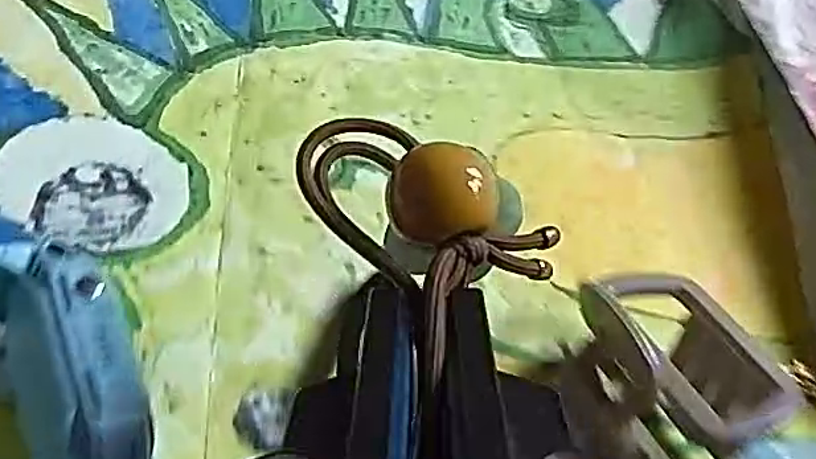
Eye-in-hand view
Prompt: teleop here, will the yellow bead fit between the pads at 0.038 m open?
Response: Yep

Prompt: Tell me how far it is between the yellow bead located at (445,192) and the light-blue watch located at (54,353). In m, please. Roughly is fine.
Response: Approx. 0.08 m

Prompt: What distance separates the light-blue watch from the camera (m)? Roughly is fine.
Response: Approx. 0.13 m

